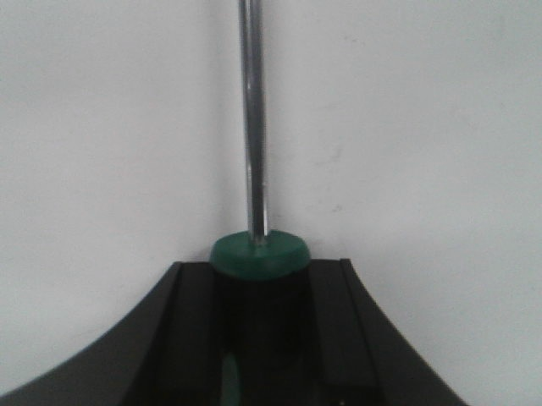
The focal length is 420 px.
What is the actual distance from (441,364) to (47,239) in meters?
0.13

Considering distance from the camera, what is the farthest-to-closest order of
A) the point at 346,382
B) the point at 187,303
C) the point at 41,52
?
the point at 41,52 > the point at 187,303 > the point at 346,382

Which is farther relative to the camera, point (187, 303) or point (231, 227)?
point (231, 227)

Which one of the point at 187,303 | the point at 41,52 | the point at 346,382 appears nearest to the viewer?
the point at 346,382

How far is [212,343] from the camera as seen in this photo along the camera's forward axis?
85 millimetres

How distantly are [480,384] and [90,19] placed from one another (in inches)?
6.59

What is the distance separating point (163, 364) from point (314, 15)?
0.10 m

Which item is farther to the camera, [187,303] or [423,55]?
[423,55]

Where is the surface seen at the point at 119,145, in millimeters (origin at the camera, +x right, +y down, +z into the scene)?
(-41, -11, 121)

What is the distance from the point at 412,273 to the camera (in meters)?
0.14

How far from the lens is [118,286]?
0.424 feet

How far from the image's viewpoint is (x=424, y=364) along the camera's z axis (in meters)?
0.07

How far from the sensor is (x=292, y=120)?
0.12m

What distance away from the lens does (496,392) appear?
0.14 meters

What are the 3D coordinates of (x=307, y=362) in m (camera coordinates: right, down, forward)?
(0.011, 0.040, 0.095)

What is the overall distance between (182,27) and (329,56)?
0.138 ft

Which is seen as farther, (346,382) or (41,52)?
(41,52)

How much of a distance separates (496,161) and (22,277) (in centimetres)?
14.6

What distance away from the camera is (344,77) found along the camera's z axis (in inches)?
4.84

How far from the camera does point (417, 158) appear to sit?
0.422 feet

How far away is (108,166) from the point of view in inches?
4.79

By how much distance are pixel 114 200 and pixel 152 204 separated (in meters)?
0.01

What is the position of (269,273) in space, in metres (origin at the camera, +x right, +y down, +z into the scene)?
(0.002, 0.021, 0.099)
